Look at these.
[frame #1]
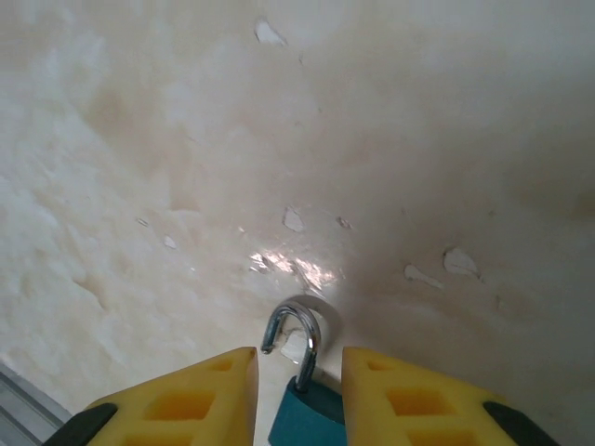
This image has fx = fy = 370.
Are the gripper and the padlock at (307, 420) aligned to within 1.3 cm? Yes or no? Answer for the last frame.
No.
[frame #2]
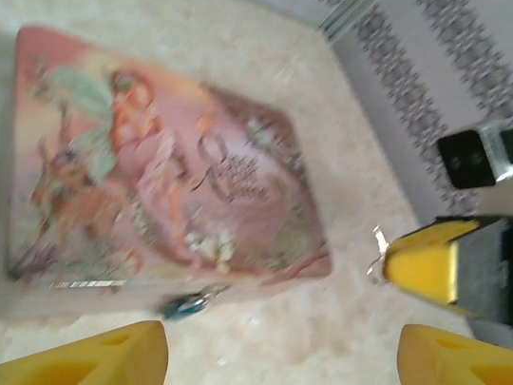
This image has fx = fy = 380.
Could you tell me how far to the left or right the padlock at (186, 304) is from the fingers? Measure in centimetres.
7 cm left.
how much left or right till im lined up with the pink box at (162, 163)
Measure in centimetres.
8 cm left.
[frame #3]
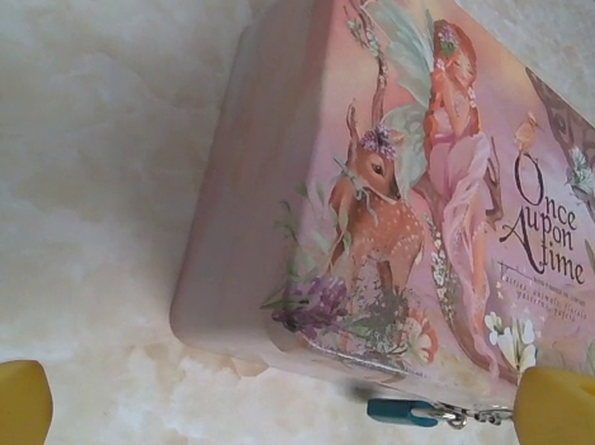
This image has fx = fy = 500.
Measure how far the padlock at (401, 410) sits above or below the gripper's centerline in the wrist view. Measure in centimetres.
11 cm down.
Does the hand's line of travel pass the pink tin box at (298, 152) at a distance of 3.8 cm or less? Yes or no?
Yes.
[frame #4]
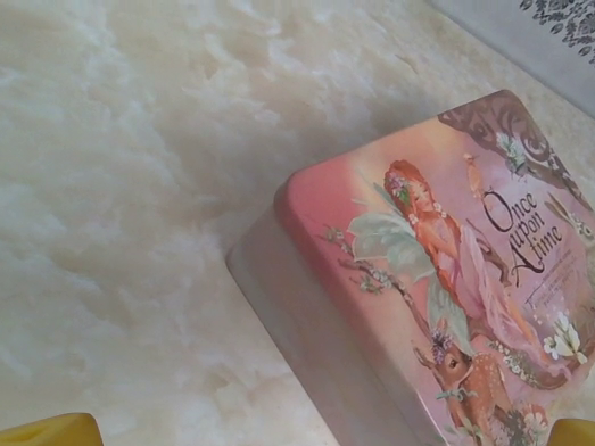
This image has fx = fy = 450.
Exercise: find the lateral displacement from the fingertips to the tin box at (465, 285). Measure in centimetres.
7 cm right.
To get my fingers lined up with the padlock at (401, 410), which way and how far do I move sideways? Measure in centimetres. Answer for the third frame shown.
6 cm right.
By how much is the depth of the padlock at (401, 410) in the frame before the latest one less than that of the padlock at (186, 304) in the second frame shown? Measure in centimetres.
4 cm.
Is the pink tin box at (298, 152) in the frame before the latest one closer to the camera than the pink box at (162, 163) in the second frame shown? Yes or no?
Yes.
